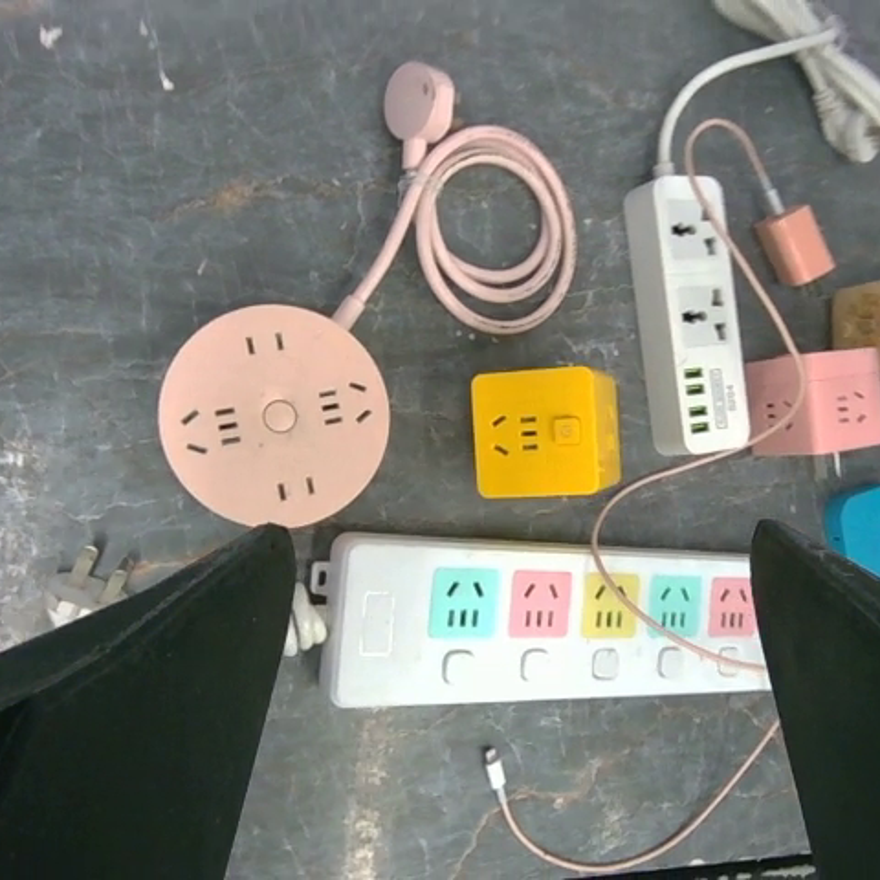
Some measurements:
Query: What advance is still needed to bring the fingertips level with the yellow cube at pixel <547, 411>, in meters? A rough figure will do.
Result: 0.16
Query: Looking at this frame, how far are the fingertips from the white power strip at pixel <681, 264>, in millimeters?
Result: 332
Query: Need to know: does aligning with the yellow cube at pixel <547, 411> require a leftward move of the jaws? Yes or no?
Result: no
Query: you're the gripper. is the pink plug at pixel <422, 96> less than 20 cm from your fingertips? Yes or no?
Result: no
